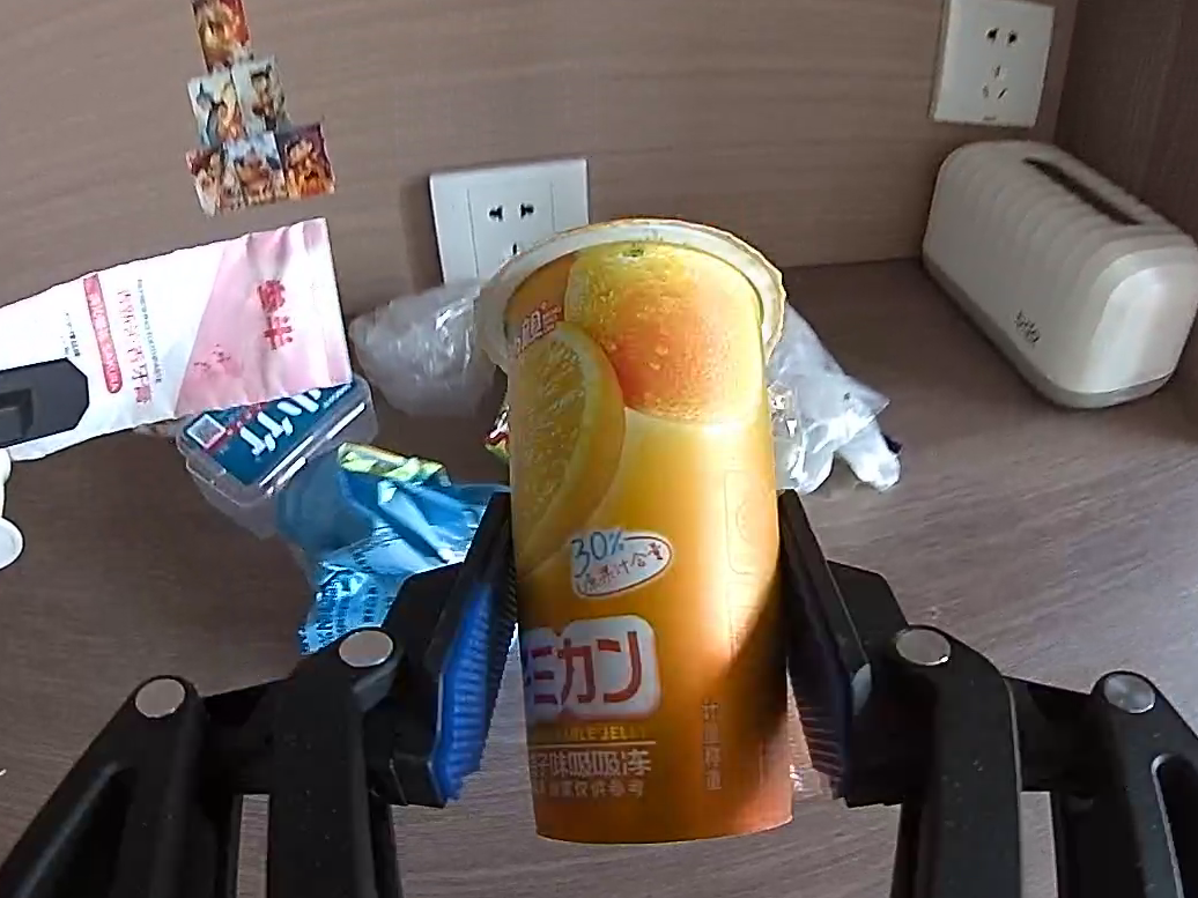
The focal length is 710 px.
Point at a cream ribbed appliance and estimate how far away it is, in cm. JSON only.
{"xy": [1063, 267], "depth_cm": 31.0}
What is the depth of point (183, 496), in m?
0.281
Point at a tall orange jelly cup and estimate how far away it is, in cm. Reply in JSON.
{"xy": [648, 461], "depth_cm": 9.4}
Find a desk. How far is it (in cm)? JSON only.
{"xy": [1050, 565], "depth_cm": 25.3}
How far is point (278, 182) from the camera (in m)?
0.347
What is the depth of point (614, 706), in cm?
8.0
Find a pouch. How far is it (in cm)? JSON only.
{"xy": [206, 324], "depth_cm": 17.8}
